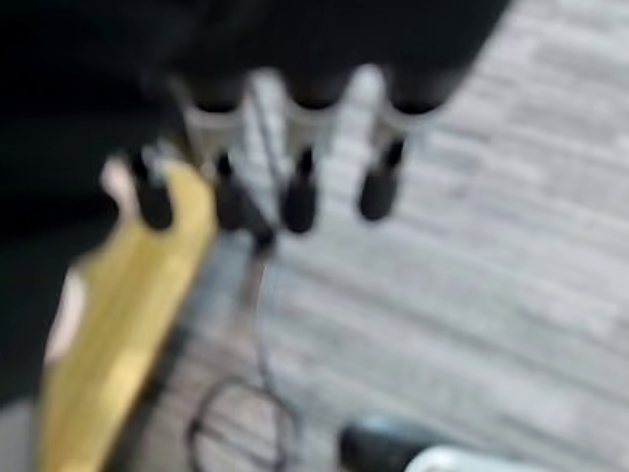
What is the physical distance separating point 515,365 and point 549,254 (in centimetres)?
12.2

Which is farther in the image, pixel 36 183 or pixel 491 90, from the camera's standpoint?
pixel 491 90

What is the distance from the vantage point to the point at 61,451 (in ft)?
1.499

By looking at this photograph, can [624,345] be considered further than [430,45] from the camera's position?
Yes

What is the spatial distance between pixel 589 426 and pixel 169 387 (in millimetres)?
442

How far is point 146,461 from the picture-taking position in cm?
54.0

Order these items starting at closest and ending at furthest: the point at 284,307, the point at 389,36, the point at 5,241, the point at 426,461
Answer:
the point at 5,241 → the point at 389,36 → the point at 426,461 → the point at 284,307

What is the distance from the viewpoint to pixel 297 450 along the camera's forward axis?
20.80 inches

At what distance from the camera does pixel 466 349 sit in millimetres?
542

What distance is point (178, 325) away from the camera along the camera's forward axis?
584 millimetres

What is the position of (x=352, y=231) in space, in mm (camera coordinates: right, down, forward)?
(43, -3, 594)

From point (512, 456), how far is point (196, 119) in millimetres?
504

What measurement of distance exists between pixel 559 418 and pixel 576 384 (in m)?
0.038

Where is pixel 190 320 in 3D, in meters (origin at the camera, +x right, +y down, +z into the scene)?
(-0.148, 0.100, 0.584)

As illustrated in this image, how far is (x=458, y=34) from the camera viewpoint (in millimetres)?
95

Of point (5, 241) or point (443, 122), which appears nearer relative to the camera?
point (5, 241)

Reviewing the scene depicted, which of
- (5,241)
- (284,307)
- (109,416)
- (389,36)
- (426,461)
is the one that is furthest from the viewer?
(284,307)

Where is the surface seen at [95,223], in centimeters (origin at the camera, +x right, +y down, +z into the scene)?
(-3.0, -0.2, 6.7)

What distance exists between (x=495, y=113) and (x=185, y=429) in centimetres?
50.0

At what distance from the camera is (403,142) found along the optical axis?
0.139 meters

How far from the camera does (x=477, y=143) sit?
0.607 m

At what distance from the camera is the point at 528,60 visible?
24.76 inches

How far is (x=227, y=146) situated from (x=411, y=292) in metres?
0.452
